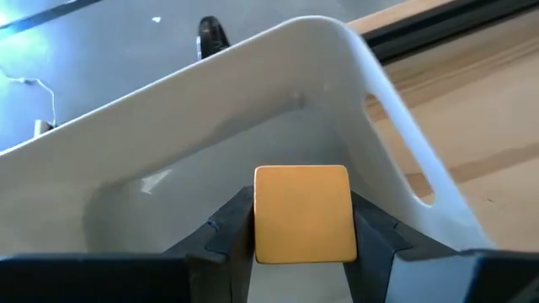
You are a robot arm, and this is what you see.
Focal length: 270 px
Question: Distance of the white bin from the lens?
Answer: Approx. 7.2 in.

Question: The orange block — how wide is it in reality?
Answer: Approx. 1.2 in.

Question: Camera distance of the orange block?
Answer: Approx. 3.2 in.

